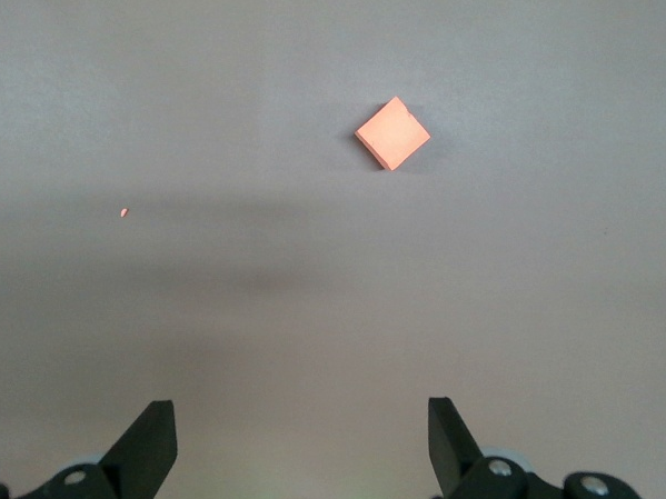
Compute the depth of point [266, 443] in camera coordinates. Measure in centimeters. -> 66.5 cm
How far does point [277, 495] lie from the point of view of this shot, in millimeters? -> 686 mm
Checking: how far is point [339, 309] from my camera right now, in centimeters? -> 61.3 cm
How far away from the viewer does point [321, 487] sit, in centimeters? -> 68.2 cm
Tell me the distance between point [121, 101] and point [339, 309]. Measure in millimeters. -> 402 mm
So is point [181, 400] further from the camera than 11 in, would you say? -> Yes
